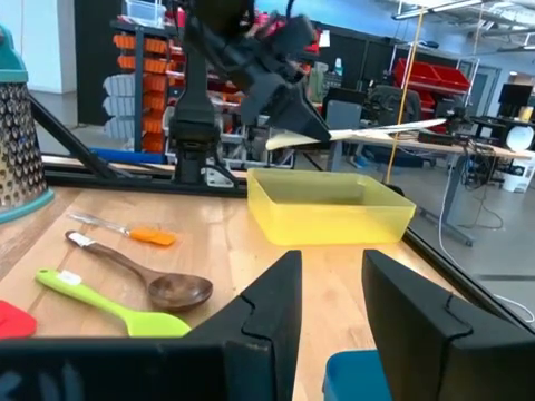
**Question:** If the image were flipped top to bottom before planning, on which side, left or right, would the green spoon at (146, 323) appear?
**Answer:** Left

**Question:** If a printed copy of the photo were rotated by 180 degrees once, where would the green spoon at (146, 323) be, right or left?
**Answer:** Right

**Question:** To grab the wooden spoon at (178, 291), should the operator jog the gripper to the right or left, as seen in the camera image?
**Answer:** Left

